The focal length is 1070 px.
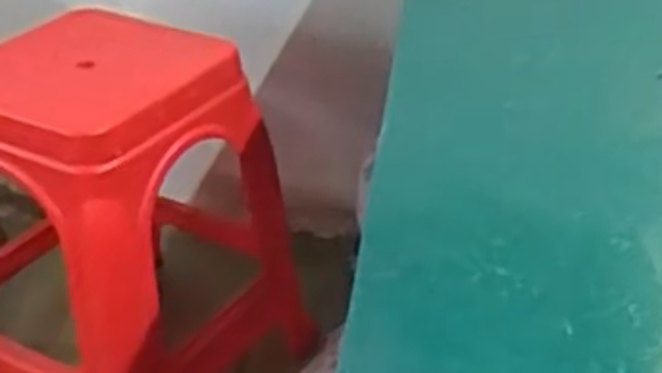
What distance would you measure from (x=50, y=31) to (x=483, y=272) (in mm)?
992

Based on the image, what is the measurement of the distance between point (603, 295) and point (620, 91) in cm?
21.1

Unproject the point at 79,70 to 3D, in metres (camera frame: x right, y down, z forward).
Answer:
(-0.302, -0.140, 1.296)

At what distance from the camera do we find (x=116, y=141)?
116.0 centimetres

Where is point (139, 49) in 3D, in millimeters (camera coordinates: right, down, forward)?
(-234, -169, 1316)

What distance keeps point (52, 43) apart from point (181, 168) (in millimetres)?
395

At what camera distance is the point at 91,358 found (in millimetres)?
1286

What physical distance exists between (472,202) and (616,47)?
236mm

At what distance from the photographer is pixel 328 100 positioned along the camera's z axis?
1.680 metres

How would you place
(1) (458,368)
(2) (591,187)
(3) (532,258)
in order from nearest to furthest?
(1) (458,368) < (3) (532,258) < (2) (591,187)

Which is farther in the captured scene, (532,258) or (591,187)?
(591,187)

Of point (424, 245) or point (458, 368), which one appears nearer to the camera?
point (458, 368)

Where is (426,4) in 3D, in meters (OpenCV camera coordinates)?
(0.073, -0.139, 0.809)

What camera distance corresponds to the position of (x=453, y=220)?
1.708 ft

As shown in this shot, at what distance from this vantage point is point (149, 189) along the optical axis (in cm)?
115.1

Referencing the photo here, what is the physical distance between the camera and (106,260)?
121.6cm

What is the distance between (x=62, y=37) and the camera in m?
1.344

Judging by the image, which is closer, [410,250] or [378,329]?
[378,329]

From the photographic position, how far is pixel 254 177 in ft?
4.522

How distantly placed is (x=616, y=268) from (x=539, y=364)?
7.9 cm

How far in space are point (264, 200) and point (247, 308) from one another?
0.151 meters

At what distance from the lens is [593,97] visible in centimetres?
63.4

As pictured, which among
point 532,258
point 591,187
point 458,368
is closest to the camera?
point 458,368
